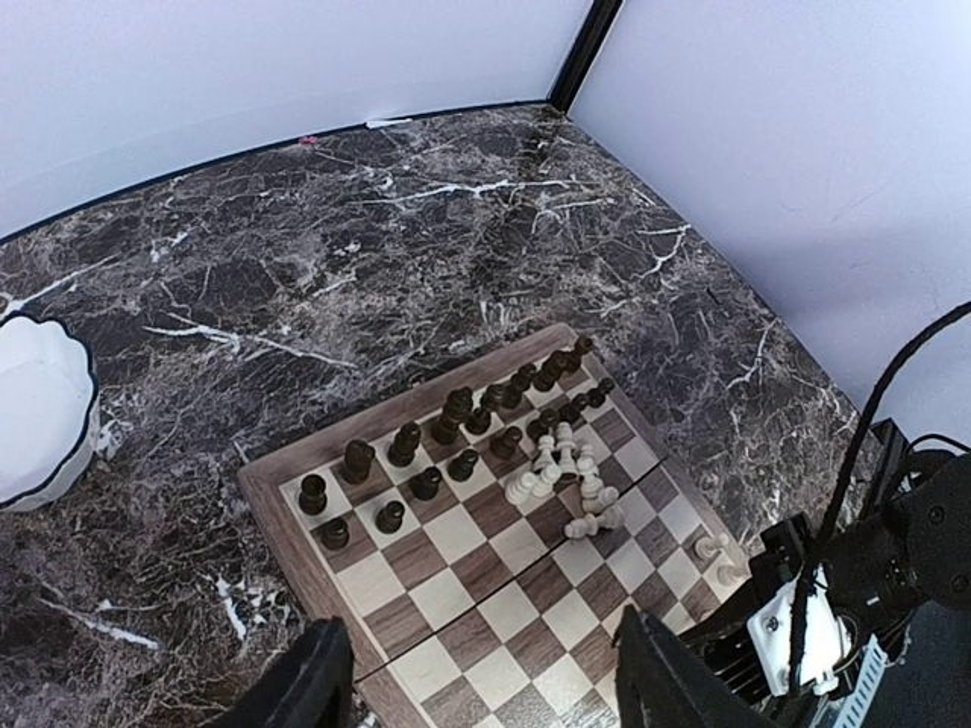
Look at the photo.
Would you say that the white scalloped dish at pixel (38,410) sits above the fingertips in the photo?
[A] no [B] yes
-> [B]
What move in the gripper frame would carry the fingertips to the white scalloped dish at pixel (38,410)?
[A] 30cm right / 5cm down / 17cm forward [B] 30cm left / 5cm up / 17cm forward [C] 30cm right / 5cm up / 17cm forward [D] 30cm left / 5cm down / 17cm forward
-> [D]
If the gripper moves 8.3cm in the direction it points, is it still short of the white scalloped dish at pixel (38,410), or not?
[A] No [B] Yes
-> [B]
